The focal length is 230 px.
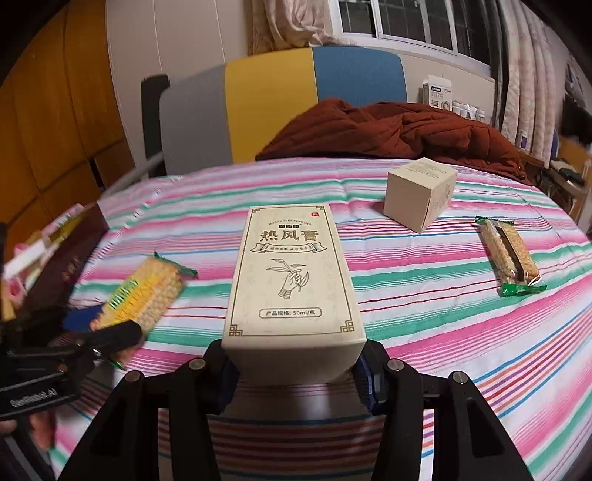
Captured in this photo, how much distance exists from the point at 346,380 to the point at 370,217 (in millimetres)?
169

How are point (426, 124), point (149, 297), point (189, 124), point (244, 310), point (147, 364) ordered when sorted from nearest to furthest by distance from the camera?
1. point (244, 310)
2. point (147, 364)
3. point (149, 297)
4. point (426, 124)
5. point (189, 124)

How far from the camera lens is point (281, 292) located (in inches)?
3.68

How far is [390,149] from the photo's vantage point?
339mm

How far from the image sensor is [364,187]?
0.277 meters

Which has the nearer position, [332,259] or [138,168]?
[332,259]

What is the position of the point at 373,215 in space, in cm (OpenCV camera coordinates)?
(8.3, -4.7, 22.7)

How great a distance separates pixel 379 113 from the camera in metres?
0.417

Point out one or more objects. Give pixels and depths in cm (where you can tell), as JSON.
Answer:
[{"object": "dark red box", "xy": [63, 274]}, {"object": "rust quilt", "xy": [389, 130], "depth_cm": 32.0}, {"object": "striped bed sheet", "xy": [444, 333], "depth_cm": 11.9}, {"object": "small cream cube box", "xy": [420, 192], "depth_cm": 17.8}, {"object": "tall cream box", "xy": [292, 274], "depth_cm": 10.1}]

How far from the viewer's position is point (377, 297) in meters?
0.150

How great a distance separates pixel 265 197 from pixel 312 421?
25.0cm

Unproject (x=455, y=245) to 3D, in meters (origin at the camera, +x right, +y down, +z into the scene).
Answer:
(0.155, -0.014, 0.181)

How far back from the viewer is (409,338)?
122mm

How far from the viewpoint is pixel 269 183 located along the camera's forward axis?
309 mm

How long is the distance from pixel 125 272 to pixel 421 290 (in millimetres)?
274

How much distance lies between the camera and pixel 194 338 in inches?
5.31

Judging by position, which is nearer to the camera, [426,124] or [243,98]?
[426,124]

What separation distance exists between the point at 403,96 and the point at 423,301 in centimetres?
93.5
